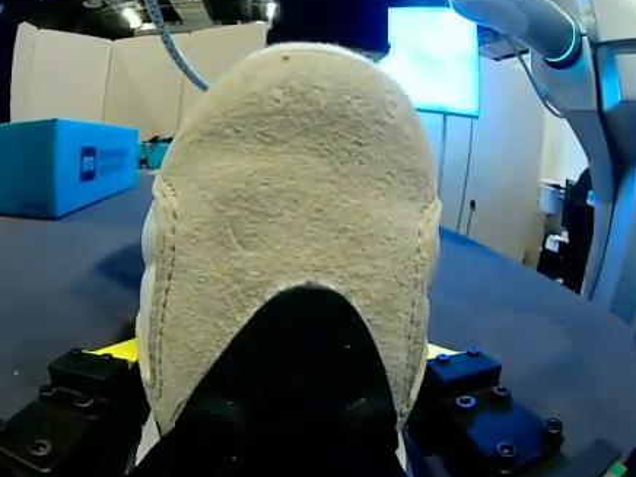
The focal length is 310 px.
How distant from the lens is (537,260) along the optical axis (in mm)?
2322

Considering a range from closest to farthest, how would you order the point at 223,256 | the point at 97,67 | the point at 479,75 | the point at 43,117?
the point at 223,256
the point at 479,75
the point at 43,117
the point at 97,67

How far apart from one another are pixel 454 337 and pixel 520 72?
9.690 ft

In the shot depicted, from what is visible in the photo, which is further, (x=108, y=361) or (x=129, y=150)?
(x=129, y=150)

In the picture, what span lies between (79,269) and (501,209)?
9.191ft

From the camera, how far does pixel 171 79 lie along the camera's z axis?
2100mm

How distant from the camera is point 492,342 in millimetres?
183

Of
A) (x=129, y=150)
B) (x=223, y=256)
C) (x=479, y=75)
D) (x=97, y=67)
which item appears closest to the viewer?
(x=223, y=256)

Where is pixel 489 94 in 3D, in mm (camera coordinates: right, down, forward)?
(1486, -1160, 2097)

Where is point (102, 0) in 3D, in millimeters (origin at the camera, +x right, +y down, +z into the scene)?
(-3200, -3686, 2790)

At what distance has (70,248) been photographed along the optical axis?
0.235 m

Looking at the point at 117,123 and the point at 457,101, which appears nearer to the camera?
the point at 457,101

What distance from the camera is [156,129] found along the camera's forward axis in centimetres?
220.6

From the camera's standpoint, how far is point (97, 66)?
187.9 centimetres

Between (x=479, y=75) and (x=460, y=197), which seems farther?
(x=460, y=197)

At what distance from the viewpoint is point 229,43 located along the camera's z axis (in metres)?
1.981

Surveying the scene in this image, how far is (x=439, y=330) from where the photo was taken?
199 millimetres

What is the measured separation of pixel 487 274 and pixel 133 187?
710 millimetres

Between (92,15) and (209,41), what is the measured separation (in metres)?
3.512

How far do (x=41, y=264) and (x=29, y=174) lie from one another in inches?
8.13

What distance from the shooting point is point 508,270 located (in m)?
0.339

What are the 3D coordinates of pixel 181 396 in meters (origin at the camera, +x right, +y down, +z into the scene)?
(-0.025, 0.031, 0.050)

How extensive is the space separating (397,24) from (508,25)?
4.663 ft
